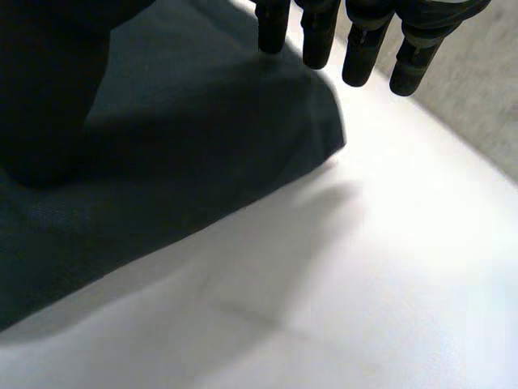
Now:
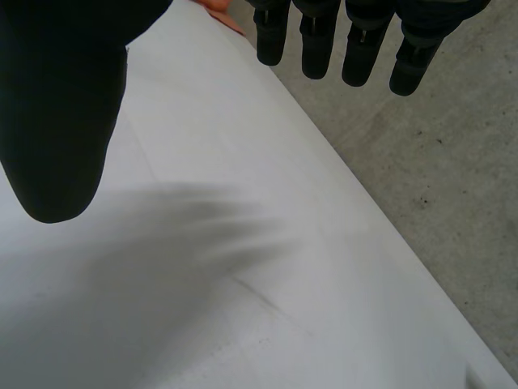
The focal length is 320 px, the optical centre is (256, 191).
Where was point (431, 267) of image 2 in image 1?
out of view
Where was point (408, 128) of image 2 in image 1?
[479, 13]
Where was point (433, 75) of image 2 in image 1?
out of view
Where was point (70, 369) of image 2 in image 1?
out of view
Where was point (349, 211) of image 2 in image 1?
[410, 145]
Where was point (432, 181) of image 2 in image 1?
out of view
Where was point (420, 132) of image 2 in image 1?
[500, 13]
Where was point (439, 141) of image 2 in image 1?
out of view
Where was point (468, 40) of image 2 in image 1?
out of view
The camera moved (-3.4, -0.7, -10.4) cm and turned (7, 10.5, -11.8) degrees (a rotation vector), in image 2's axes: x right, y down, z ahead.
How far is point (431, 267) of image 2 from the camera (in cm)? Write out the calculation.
In image 1: out of view, so can't triangulate
Depth by eye ≈ 61.1 cm
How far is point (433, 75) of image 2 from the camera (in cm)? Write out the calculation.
In image 1: out of view, so can't triangulate
Depth by eye ≈ 61.3 cm
